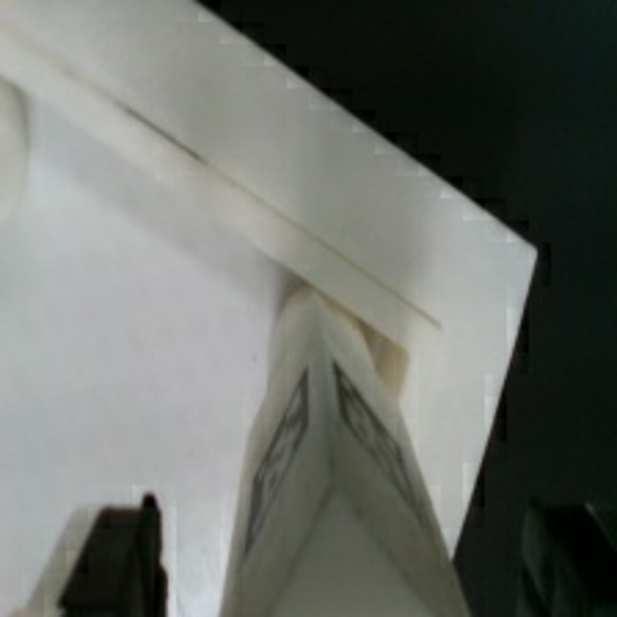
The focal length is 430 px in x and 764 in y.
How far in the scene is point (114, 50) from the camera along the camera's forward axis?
0.106 metres

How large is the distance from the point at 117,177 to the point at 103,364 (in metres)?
0.035

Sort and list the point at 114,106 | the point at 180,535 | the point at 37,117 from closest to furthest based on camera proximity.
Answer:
1. the point at 114,106
2. the point at 37,117
3. the point at 180,535

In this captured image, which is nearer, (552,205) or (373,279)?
(373,279)

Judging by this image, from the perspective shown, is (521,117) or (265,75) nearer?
(265,75)

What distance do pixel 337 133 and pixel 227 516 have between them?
0.280 ft

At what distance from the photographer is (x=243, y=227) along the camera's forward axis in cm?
11.3

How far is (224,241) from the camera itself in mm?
139

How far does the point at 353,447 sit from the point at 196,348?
0.280 feet

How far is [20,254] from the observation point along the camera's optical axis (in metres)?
0.137

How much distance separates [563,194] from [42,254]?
0.168m

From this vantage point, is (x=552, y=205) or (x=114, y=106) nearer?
(x=114, y=106)

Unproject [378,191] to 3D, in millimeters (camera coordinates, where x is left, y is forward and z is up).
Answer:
(-17, 114, 17)

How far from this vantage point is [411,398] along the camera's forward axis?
121 mm

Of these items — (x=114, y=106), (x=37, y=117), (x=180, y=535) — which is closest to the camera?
(x=114, y=106)

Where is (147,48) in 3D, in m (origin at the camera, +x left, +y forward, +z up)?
(0.040, 0.106, 0.035)

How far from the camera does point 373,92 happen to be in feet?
0.450

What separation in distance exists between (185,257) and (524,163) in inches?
4.37

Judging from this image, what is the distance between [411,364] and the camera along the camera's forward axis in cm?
11.9

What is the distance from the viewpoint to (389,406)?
11.0 cm

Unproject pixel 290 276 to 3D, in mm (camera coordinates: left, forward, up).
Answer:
(7, 141, 5)

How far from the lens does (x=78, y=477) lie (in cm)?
14.7
